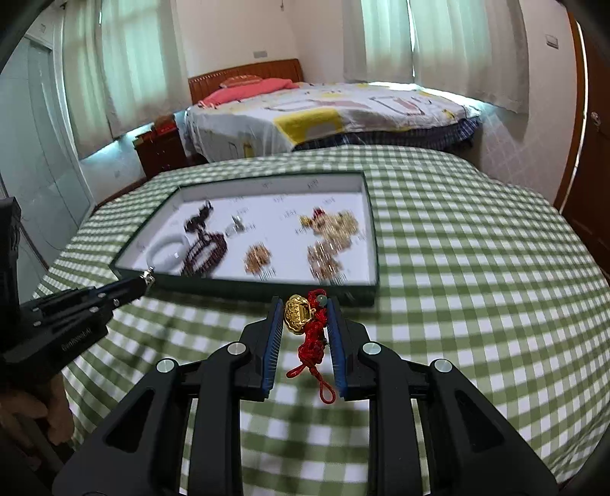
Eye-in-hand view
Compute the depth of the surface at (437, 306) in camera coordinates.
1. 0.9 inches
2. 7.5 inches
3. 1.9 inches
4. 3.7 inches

2.

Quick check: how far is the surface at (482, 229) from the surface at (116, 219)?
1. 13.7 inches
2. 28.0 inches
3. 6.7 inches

2.

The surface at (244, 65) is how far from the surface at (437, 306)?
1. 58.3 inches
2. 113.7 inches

2.

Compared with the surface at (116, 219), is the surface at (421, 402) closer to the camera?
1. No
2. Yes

2.

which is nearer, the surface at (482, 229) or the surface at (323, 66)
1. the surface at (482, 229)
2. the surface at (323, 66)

1.

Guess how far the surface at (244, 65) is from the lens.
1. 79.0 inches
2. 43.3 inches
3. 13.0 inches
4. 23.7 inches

1.

